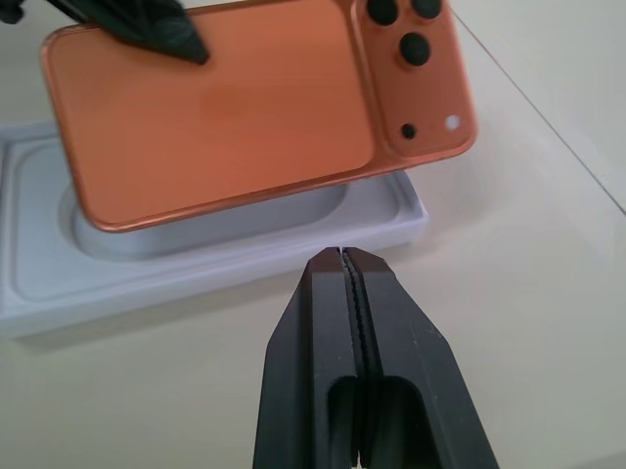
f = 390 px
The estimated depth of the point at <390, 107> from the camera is 6 inches.
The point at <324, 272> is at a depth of 3 inches.
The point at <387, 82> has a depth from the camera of 6 inches.
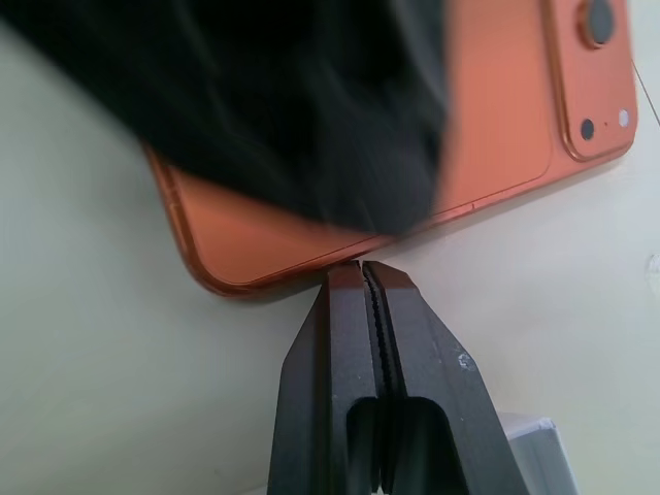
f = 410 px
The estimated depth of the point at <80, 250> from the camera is 4 inches.
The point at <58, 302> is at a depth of 3 inches.
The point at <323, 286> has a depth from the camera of 3 inches.
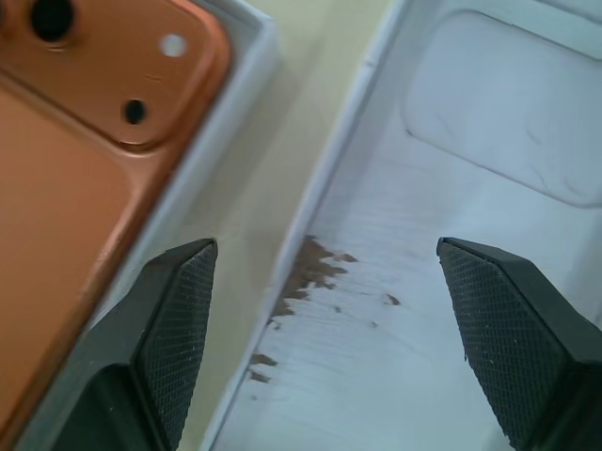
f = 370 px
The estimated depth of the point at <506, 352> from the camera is 3 inches.
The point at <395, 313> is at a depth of 5 inches.
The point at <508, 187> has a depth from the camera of 5 inches.
